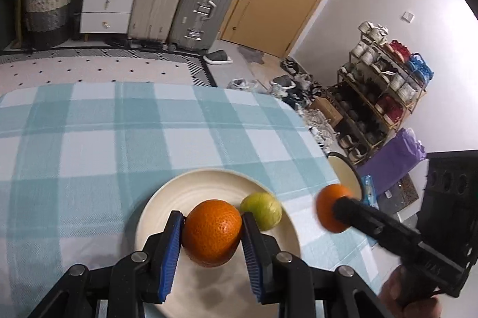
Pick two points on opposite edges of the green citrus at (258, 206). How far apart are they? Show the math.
True size ≈ 6.0 cm
Edge pixels: (246, 196), (279, 223)
Size in the image = sqrt((279 - 246)^2 + (223 - 196)^2) = 43 px
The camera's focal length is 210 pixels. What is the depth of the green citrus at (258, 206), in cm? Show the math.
Distance from the camera = focal length * true size / size in the image = 210 * 6.0 / 43 = 29.3 cm
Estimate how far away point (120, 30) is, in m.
1.368
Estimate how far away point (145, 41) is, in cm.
154.0
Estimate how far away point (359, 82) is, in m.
1.536
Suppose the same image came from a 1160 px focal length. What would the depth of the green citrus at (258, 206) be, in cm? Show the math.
Distance from the camera = focal length * true size / size in the image = 1160 * 6.0 / 43 = 161.9 cm
